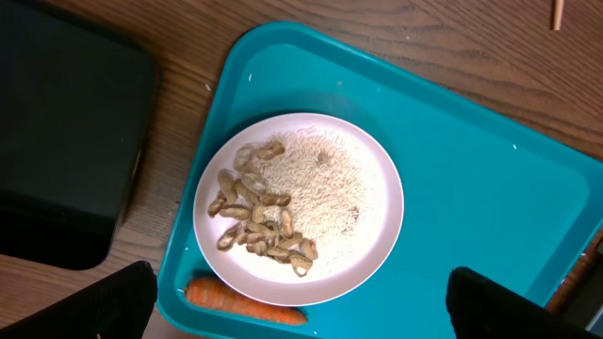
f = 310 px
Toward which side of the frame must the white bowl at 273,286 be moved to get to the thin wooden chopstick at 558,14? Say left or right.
Right.
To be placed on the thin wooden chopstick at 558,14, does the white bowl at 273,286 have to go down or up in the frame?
Up.
